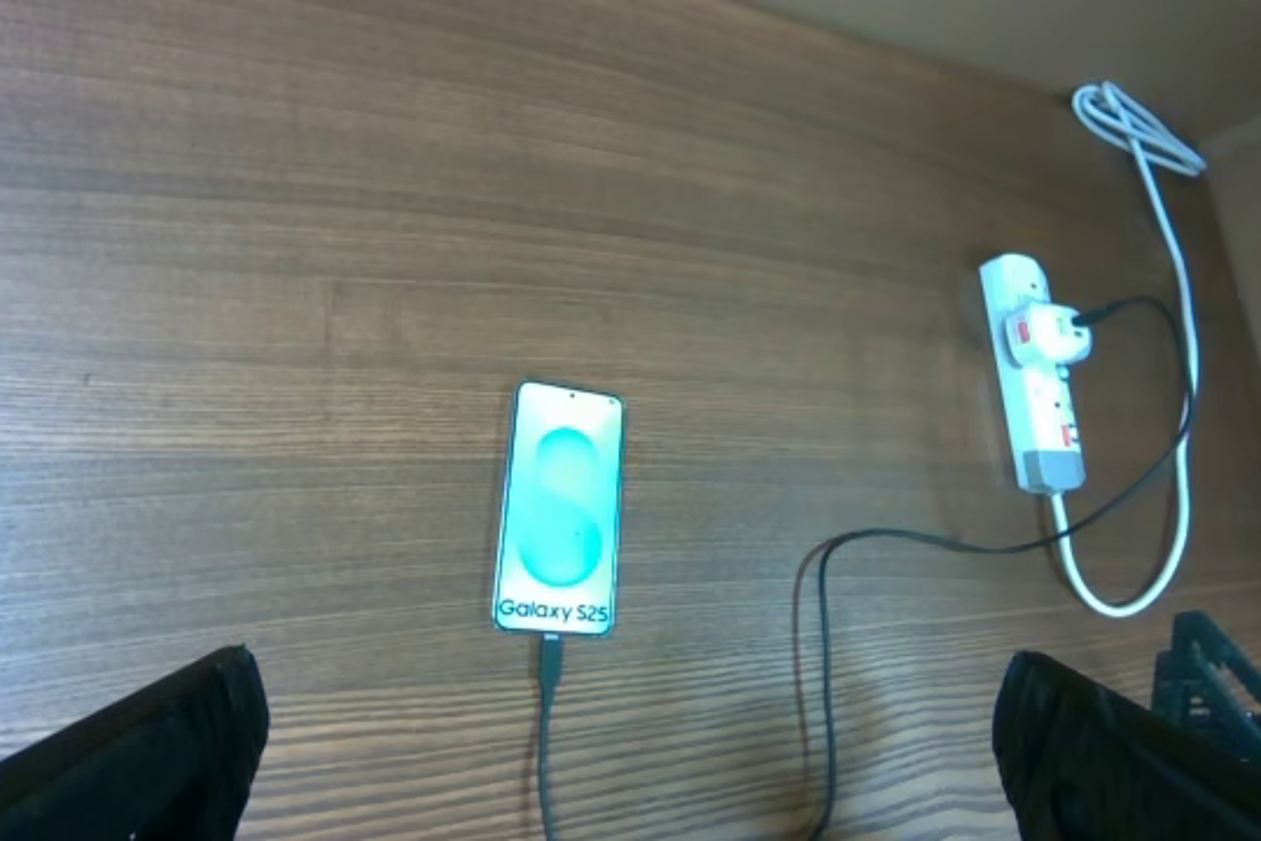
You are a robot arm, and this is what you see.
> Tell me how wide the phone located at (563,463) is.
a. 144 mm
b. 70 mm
b.
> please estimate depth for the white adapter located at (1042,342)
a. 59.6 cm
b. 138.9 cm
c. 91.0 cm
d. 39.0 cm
a.
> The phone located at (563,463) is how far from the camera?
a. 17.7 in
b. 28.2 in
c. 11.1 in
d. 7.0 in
a.
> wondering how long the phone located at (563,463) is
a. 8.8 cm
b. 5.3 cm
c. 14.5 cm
c.
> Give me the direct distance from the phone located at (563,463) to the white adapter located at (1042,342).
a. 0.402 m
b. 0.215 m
a.
